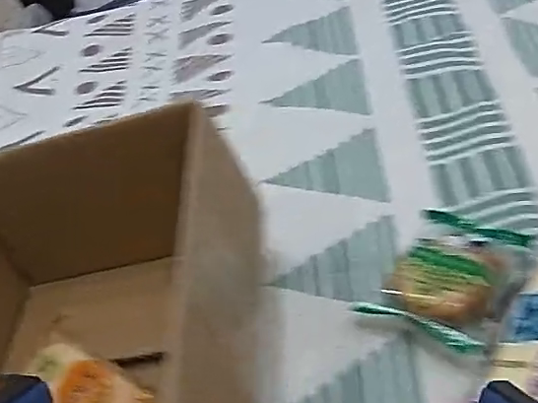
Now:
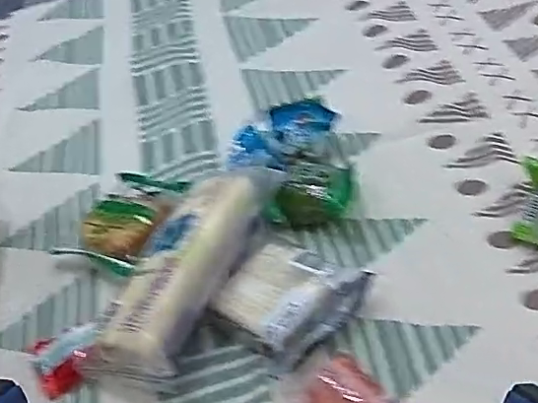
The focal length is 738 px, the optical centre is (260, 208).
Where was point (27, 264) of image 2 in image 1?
[315, 315]
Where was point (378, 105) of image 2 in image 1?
out of view
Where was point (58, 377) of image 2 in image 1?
out of view
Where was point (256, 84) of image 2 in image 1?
out of view
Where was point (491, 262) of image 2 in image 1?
out of view
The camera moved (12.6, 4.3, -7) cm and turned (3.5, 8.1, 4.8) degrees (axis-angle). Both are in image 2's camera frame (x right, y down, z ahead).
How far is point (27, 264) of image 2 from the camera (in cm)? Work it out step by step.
Same point in image 1: (315, 315)
Lens distortion: too large to triangulate
Depth by eye ≈ 44.3 cm
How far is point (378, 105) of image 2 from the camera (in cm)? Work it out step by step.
Same point in image 1: out of view, so can't triangulate
Depth by eye ≈ 48.9 cm
